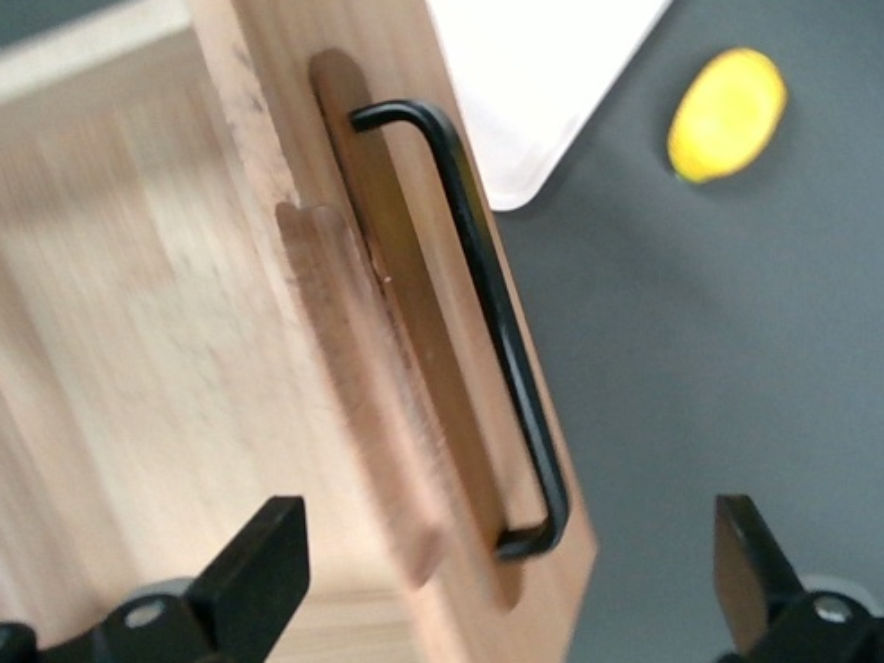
Operator: To grasp the yellow lemon located at 732,106, what opening width is needed, in centimeters? Tell me briefly.
Robot: Maybe 5.5 cm.
Operator: How distant is the black handle located at 536,539 from the yellow lemon located at 732,106, in centimeters? Answer in a sentence.
Robot: It comes to 27.3 cm.
Operator: How long do you think the yellow lemon located at 732,106 is, in centimeters? Tell me briefly.
Robot: Roughly 8.3 cm at its longest.
